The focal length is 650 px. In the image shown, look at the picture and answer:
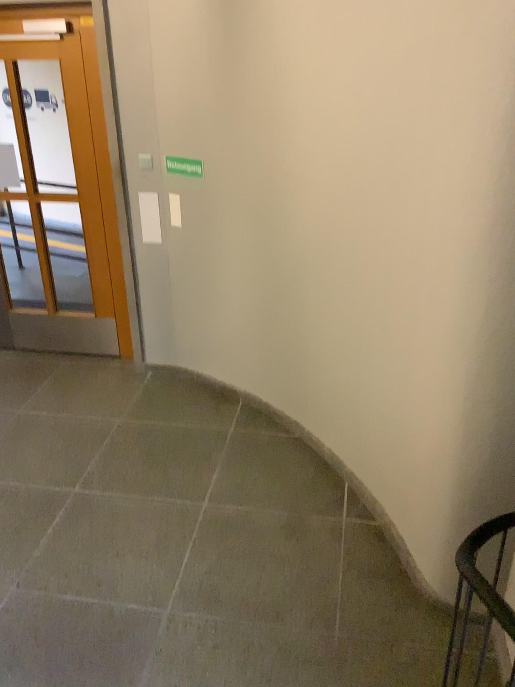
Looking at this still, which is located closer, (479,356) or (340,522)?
(479,356)

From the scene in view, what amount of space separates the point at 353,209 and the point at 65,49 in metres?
2.23

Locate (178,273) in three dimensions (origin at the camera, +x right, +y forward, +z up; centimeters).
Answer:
(-52, 429, 46)

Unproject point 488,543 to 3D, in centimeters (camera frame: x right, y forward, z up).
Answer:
(89, 256, -77)

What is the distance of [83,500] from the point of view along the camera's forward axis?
11.4 feet

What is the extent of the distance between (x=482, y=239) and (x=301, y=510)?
1.79 m

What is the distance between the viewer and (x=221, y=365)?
437 centimetres

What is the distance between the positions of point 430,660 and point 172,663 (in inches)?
39.9

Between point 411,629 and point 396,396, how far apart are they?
3.16 ft

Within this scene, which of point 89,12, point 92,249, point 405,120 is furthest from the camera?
point 92,249

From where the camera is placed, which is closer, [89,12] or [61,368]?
[89,12]

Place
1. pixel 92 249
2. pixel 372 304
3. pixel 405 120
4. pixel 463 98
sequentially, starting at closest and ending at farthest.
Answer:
pixel 463 98 < pixel 405 120 < pixel 372 304 < pixel 92 249

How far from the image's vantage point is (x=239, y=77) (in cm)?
343

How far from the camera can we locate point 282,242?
11.7ft

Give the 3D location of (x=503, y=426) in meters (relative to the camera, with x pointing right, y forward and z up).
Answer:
(0.87, 2.33, -0.30)

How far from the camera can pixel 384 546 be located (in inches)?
123

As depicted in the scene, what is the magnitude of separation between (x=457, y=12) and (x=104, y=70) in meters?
2.39

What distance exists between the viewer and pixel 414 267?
2612mm

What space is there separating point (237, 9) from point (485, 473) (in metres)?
2.54

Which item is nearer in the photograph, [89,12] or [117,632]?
[117,632]

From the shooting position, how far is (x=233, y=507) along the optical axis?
3421 millimetres

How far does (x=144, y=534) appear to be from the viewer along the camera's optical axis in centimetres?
325

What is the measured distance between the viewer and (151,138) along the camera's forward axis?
396 cm
